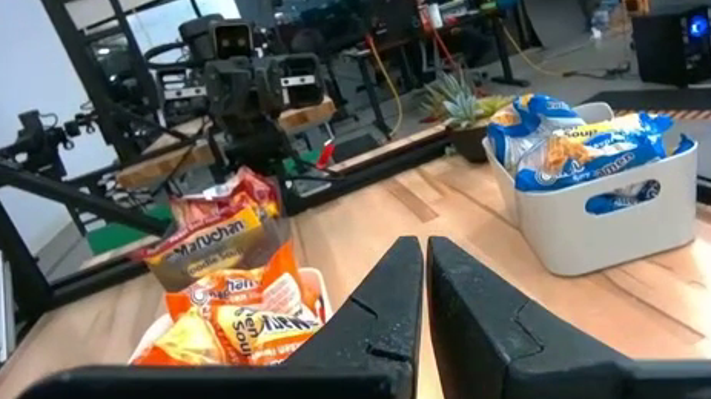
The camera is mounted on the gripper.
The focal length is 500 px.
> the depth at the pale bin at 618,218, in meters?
0.368 meters.
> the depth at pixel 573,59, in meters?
4.180 meters.
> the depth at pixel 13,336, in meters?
0.673 meters.
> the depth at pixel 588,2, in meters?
4.095 meters.
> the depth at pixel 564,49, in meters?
4.240 meters.
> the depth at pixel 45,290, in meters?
0.750 meters.
